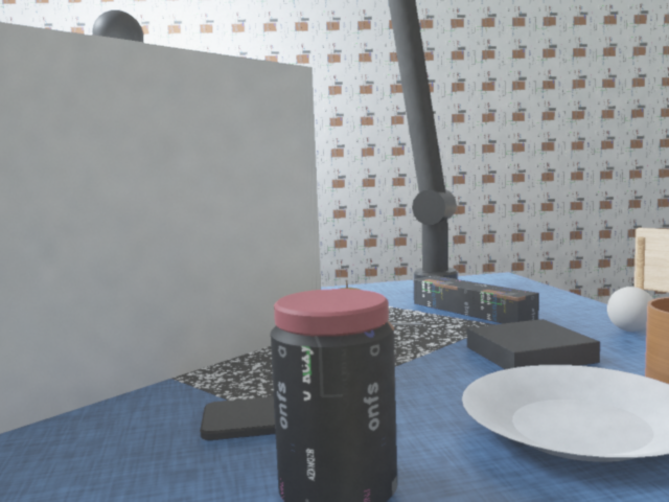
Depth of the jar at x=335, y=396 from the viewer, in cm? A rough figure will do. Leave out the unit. 38
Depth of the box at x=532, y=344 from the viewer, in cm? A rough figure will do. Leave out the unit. 66
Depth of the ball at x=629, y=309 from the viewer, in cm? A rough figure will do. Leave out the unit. 75
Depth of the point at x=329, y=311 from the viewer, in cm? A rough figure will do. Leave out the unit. 38
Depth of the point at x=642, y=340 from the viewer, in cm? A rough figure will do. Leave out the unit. 74
